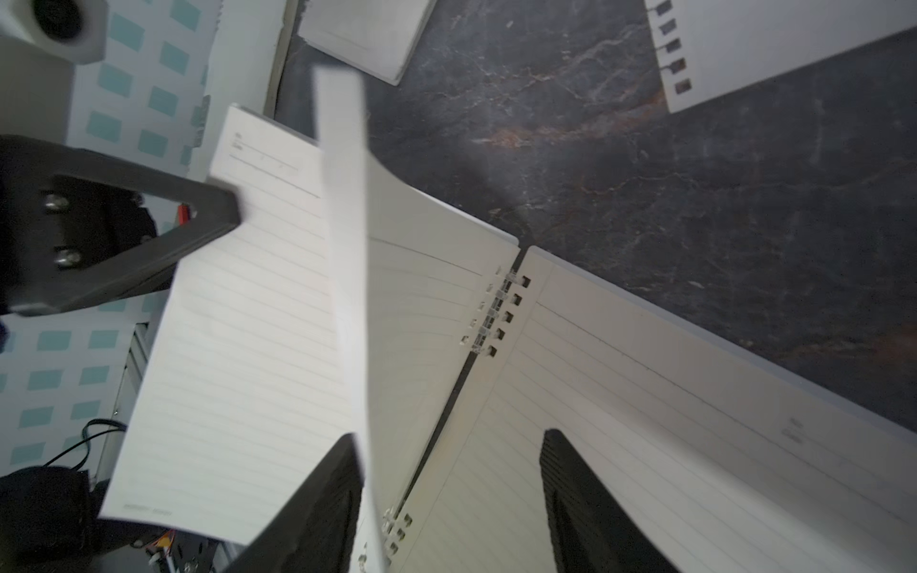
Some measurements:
If the notebook at (765, 484) is pushed straight away from the lined page at (240, 416), which way does the notebook at (765, 484) slide in the image, right or left?
Right

If a robot mixed up left and right and fetched what it thought was the left one of the notebook at (765, 484) and the lined page at (240, 416) in this image, which would it bring, the notebook at (765, 484) or the lined page at (240, 416)?
The notebook

With only the camera's flash lighting them and equally reflective surfaces, which should I tell someone will look brighter, the lined page at (240, 416) or the notebook at (765, 484)?
The notebook

With +z pointing forward from the camera, does the lined page at (240, 416) have the lesser z coordinate compared with the notebook at (765, 484)?
No

